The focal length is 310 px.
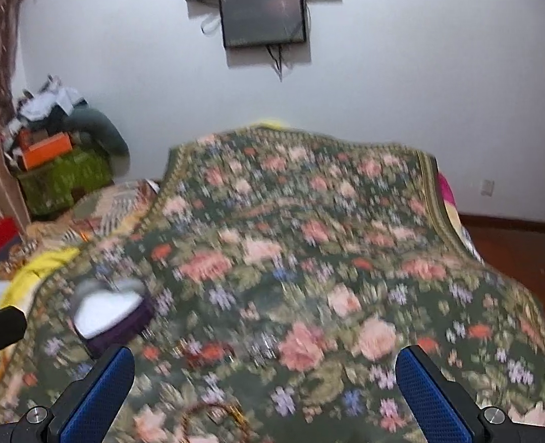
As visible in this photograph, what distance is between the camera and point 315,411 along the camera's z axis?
20.0 cm

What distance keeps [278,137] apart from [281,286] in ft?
2.173

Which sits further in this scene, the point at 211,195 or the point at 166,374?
the point at 211,195

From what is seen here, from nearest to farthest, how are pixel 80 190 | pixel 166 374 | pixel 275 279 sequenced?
pixel 166 374 < pixel 275 279 < pixel 80 190

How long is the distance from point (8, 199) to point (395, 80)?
2.187 meters

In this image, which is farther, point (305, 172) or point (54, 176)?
point (54, 176)

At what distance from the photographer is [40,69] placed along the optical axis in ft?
4.855

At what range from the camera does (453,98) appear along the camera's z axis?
130.8 centimetres

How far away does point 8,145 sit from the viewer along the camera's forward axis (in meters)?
1.325

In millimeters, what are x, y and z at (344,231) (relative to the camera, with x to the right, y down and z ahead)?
(128, 17, 544)

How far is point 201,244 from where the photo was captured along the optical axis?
40.0 cm

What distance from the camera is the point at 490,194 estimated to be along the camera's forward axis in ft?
4.892

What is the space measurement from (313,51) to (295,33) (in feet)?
0.441

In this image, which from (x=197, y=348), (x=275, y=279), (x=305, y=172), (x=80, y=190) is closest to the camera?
(x=197, y=348)

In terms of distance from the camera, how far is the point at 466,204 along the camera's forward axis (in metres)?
1.557

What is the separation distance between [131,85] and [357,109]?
4.002 feet

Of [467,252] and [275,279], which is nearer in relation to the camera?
[275,279]

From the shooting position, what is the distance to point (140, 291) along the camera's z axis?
1.033 feet

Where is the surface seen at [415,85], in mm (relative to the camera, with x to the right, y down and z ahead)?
(701, -694, 1325)

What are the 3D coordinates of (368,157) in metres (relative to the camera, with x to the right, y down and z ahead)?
(0.258, -0.179, 0.810)

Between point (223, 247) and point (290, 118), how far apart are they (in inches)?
50.01

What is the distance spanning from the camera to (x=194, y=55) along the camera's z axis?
1.421 metres

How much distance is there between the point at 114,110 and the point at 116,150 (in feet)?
0.811
